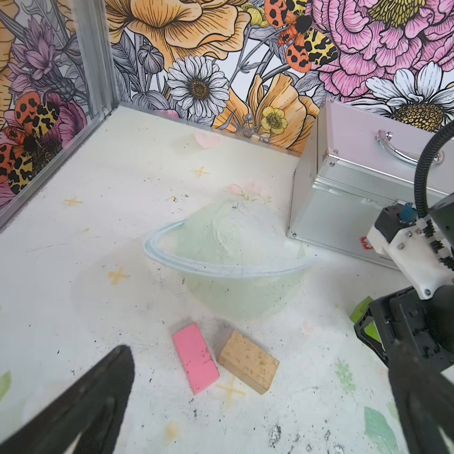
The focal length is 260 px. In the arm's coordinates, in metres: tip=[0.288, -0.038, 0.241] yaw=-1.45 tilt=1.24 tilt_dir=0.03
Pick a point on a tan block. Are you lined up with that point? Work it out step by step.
Tan block: pixel (248, 361)
Spot straight below the gripper: (204, 437)
Gap right in the image: about 0.036 m
Gap up in the image: about 0.056 m
Image right, in the arm's axes = (cos(yaw), sin(yaw)) = (cos(-1.45), sin(-1.45)) = (0.121, -0.993)
Image up, in the arm's axes = (-sin(yaw), cos(yaw)) = (0.993, 0.121)
Move = gap right * image right + gap up * image up = 0.036 * (0.121, -0.993) + 0.056 * (0.993, 0.121) = (0.060, -0.029) m
Goal = tip + move = (0.288, -0.038) + (0.060, -0.029) = (0.348, -0.067) m
Distance to move = sqrt(0.060^2 + (-0.029)^2) = 0.067 m
Lined up (within 0.02 m)? 0.067 >= 0.02, so no
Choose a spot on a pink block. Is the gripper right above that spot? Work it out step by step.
Pink block: pixel (195, 359)
Spot straight below the gripper: (204, 437)
Gap right in the image: about -0.019 m
Gap up in the image: about 0.060 m
Image right, in the arm's axes = (cos(yaw), sin(yaw)) = (cos(-1.45), sin(-1.45)) = (0.121, -0.993)
Image up, in the arm's axes = (-sin(yaw), cos(yaw)) = (0.993, 0.121)
Move = gap right * image right + gap up * image up = -0.019 * (0.121, -0.993) + 0.060 * (0.993, 0.121) = (0.057, 0.026) m
Goal = tip + move = (0.288, -0.038) + (0.057, 0.026) = (0.345, -0.012) m
Distance to move = sqrt(0.057^2 + 0.026^2) = 0.063 m
Lined up (within 0.02 m)? 0.063 >= 0.02, so no
